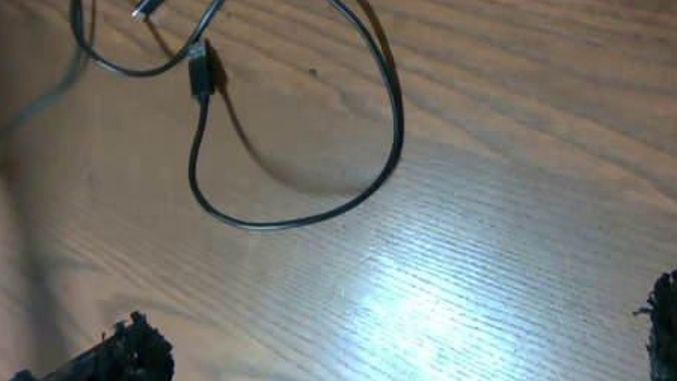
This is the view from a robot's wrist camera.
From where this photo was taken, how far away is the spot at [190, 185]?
36.6 centimeters.
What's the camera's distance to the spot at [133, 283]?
41.0 centimeters.
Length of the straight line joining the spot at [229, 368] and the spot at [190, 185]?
13.8 centimeters.
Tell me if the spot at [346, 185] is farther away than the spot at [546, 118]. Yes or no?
Yes.
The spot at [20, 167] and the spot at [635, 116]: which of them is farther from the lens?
The spot at [20, 167].
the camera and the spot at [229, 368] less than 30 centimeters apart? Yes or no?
No.
